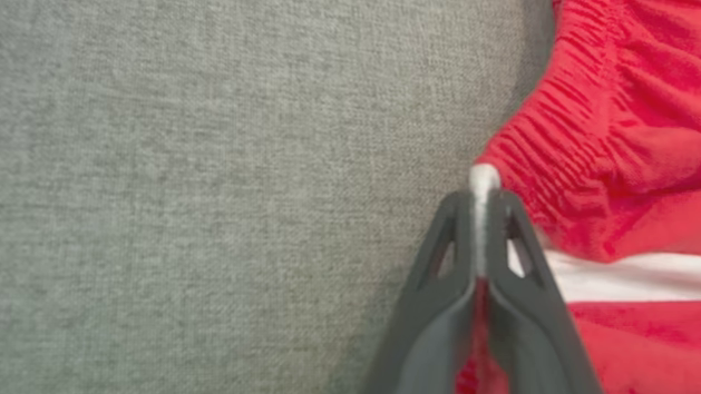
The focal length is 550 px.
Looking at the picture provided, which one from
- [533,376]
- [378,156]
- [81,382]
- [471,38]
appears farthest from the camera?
[471,38]

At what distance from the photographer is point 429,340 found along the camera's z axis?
0.071 metres

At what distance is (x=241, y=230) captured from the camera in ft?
0.399

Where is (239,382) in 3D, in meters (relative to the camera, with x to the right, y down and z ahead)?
(-0.021, 0.036, 0.113)

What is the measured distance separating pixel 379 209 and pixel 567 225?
0.147 feet

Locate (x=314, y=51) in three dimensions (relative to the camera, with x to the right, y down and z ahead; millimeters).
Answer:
(-9, -37, 141)

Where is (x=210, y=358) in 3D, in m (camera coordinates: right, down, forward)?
(-0.026, 0.031, 0.113)

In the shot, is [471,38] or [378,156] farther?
[471,38]

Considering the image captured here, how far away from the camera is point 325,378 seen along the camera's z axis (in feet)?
0.383

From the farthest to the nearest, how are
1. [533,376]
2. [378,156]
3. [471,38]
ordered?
1. [471,38]
2. [378,156]
3. [533,376]

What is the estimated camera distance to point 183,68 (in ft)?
0.429

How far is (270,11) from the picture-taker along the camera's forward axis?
14.2cm

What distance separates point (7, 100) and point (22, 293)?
0.039 metres

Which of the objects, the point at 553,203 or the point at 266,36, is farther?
the point at 266,36

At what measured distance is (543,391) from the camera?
6.4 centimetres

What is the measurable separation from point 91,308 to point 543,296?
0.083 m

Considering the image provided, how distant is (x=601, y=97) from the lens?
127mm

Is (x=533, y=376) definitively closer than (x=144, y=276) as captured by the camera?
Yes

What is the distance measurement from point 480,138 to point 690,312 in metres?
0.074

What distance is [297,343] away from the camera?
0.385 feet

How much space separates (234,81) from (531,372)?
0.314 feet

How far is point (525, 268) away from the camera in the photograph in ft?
0.277
